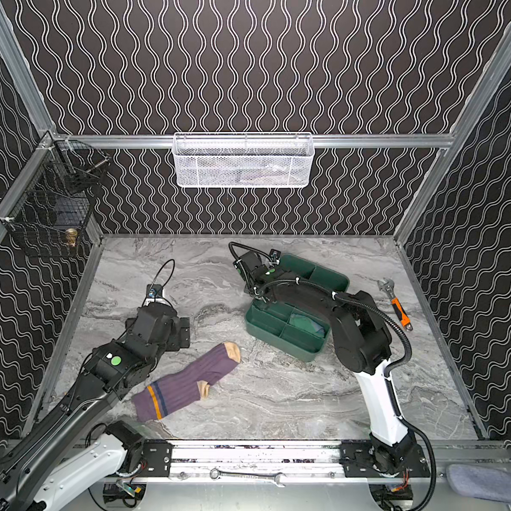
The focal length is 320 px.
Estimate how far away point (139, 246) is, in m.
1.20
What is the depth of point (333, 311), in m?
0.59
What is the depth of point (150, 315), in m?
0.55
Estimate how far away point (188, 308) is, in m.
1.03
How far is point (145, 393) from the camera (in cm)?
86.3
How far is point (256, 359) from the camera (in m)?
0.93
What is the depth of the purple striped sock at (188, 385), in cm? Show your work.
Opposite edges: (136, 414), (240, 356)
Physical size ≈ 31.2 cm
Size in the image = √((240 − 136)² + (414 − 356)²) = 119 px
Distance from the camera = focal length × physical size ÷ size in the image = 320 × 31.2 ÷ 119 = 83.9 cm
